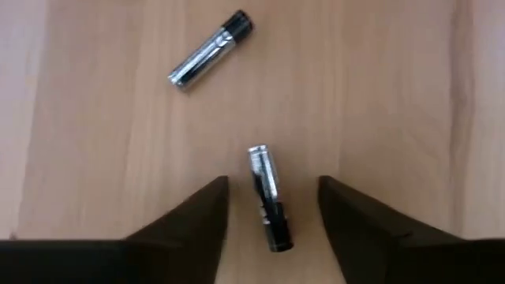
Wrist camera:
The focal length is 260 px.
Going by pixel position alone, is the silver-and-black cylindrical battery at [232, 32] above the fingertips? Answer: yes
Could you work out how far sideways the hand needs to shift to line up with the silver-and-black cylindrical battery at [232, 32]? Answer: left by 1.9cm
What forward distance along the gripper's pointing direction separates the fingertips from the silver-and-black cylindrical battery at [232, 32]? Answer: around 1.9cm
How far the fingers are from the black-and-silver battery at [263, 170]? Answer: around 1.1cm
